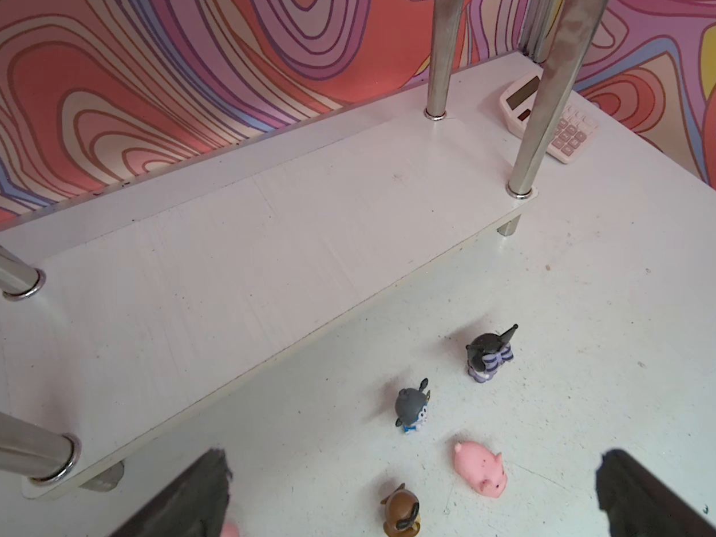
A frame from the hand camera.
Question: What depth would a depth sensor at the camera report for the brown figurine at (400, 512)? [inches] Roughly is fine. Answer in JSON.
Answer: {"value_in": 11}

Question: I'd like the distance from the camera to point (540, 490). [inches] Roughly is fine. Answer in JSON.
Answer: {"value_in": 12}

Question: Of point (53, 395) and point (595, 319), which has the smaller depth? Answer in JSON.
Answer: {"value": "point (53, 395)"}

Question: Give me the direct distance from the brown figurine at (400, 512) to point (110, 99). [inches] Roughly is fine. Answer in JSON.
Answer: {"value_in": 21}

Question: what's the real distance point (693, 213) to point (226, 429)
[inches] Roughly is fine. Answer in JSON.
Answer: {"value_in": 24}

